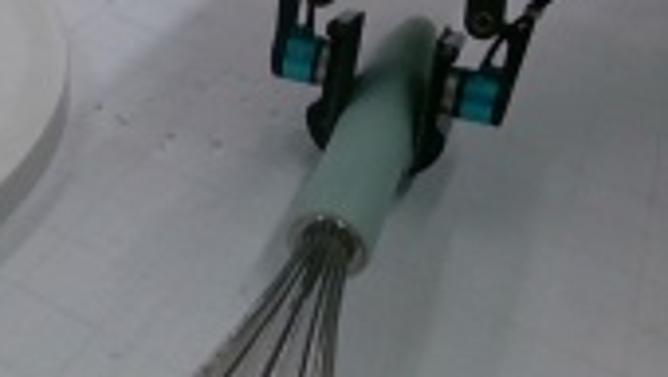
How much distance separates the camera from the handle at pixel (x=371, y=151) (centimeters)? The camera is 23.5 centimeters from the handle at pixel (x=371, y=151).
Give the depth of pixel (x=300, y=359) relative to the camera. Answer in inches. It's 8.1 inches away.
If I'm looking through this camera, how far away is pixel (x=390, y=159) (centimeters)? Looks like 23.7 centimeters.
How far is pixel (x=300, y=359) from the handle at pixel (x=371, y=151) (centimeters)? Looks like 6.1 centimeters.
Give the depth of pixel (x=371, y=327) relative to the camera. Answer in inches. Looks like 8.7 inches.
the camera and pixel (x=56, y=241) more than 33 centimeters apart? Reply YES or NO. NO
